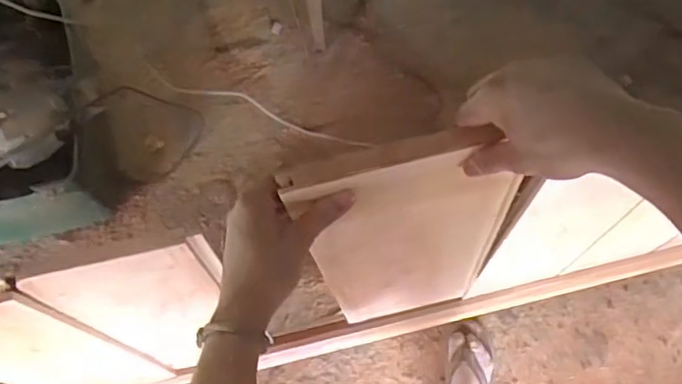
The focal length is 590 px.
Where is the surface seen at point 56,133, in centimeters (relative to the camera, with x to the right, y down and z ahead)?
(-57.6, -11.9, 118.5)

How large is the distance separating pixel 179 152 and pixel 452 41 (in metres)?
0.788

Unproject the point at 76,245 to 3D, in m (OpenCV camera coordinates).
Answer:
(-0.657, 0.132, 1.456)

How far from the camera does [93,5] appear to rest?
1623 mm

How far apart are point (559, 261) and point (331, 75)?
781 mm

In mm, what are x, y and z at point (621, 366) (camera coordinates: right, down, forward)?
(646, 402, 1349)

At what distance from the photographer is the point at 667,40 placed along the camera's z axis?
5.065 ft

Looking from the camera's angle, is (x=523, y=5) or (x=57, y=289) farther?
(x=523, y=5)

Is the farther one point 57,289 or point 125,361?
point 125,361

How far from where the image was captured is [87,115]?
3.900 ft

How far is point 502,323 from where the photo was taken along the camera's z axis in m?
1.377

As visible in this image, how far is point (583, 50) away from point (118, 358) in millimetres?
1384

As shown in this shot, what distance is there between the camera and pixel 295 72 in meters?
1.583

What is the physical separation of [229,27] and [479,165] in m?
1.324

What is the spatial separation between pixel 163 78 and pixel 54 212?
426 mm

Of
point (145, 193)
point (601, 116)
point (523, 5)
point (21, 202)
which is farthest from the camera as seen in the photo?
point (523, 5)

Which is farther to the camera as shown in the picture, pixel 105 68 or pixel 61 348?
pixel 105 68

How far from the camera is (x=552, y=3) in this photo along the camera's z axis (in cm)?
160.3

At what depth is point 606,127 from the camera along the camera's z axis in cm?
35.8

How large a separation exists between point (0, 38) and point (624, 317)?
5.113 ft

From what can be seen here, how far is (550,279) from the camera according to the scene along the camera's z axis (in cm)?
121.2

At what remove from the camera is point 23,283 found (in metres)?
0.614

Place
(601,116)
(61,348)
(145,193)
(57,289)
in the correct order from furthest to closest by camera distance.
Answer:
(145,193)
(61,348)
(57,289)
(601,116)
